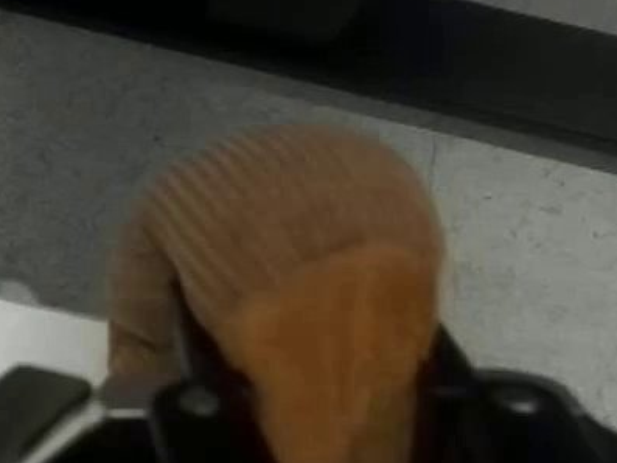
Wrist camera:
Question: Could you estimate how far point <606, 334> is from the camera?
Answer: About 75.0 centimetres

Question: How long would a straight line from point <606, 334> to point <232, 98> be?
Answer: About 27.6 centimetres

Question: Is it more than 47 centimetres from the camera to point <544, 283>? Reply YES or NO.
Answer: YES

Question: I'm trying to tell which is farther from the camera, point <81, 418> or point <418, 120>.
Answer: Point <418, 120>

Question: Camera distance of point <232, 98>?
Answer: About 74.3 centimetres

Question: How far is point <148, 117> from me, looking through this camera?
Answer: About 72.8 centimetres

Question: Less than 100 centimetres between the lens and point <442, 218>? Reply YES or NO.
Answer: YES

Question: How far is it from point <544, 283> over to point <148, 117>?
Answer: About 27.0 centimetres

